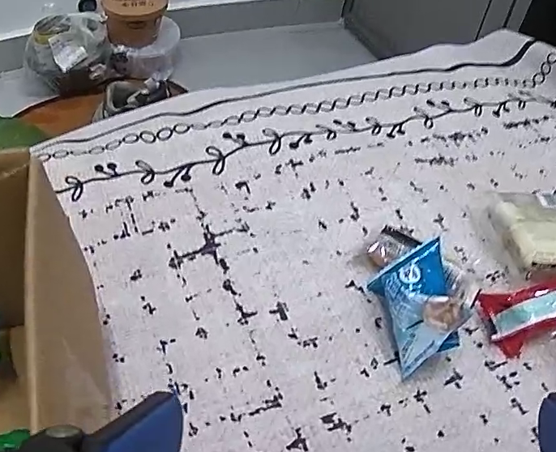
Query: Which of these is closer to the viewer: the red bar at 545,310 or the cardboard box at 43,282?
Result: the cardboard box
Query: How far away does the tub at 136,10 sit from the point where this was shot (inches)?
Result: about 43.0 inches
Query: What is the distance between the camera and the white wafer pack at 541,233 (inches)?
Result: about 11.4 inches
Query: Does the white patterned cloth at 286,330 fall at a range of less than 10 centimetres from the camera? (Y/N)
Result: N
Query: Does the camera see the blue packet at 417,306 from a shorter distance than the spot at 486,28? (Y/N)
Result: Y
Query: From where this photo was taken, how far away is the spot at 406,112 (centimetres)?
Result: about 38.6 centimetres
